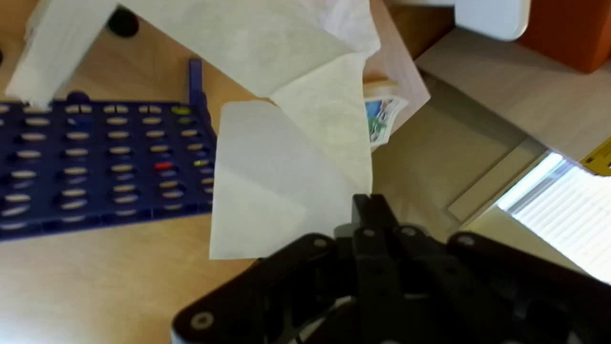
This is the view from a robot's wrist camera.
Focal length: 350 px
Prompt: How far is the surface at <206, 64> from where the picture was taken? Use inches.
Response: approximately 18 inches

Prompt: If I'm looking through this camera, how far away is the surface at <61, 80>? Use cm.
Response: approximately 26 centimetres

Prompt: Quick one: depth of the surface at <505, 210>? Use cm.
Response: approximately 107 centimetres

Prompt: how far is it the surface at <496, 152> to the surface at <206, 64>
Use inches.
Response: approximately 39 inches

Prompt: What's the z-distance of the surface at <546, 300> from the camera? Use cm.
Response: approximately 10 centimetres

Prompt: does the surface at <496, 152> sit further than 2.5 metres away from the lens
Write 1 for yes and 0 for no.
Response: 0

